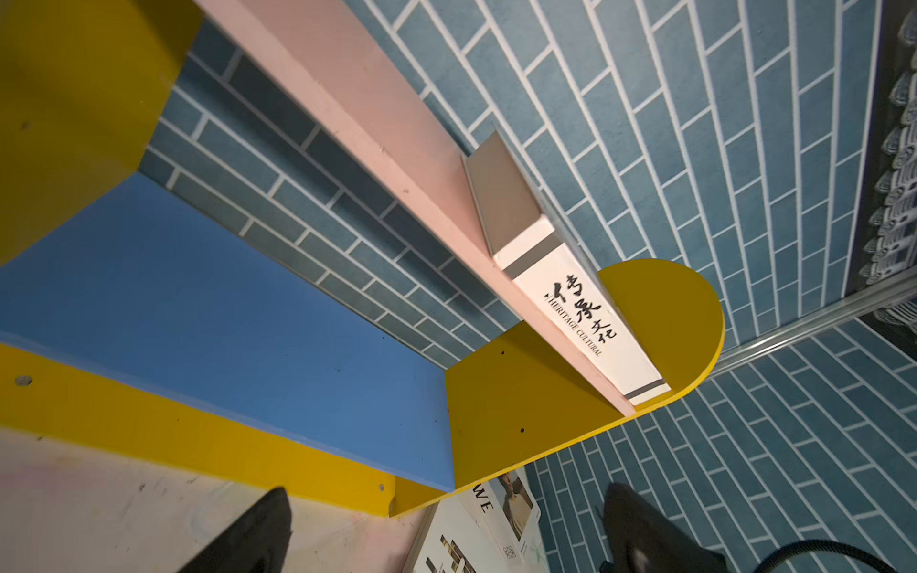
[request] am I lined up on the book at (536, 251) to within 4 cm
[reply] no
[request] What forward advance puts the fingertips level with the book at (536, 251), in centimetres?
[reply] ~14.3 cm
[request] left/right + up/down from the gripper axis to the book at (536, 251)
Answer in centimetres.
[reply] right: 6.2 cm and up: 2.7 cm
